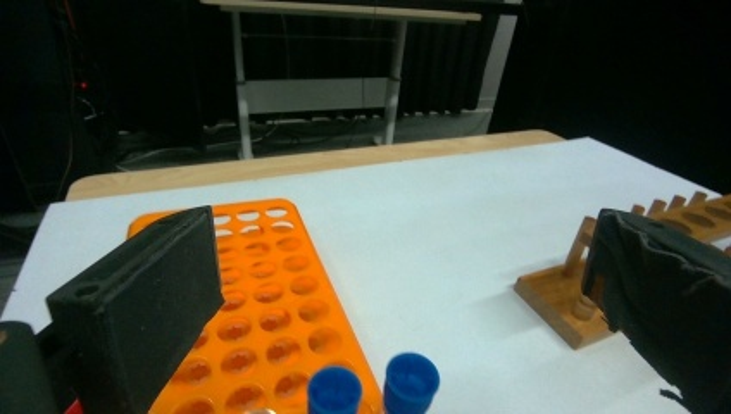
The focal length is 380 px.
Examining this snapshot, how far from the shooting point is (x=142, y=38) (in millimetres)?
1503

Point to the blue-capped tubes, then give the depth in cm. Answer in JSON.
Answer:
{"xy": [411, 383], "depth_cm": 11.2}

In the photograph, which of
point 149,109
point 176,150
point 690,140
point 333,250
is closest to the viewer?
point 333,250

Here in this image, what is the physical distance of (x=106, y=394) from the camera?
0.06 meters

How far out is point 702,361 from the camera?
6.0cm

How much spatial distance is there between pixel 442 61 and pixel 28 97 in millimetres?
2119

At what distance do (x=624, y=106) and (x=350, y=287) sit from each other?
1177 mm

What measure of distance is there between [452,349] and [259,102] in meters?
1.69

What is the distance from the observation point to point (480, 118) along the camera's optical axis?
2725mm

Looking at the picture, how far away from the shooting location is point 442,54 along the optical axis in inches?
95.57

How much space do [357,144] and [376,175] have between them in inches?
66.34

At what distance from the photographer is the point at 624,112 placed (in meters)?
1.11

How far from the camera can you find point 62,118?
1167 mm

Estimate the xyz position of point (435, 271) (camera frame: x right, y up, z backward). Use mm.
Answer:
(62, -57, -336)

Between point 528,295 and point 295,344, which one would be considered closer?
point 295,344

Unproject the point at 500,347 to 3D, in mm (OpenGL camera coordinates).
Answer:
(98, -102, -272)

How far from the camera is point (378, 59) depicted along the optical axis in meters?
2.12

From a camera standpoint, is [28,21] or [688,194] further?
[28,21]
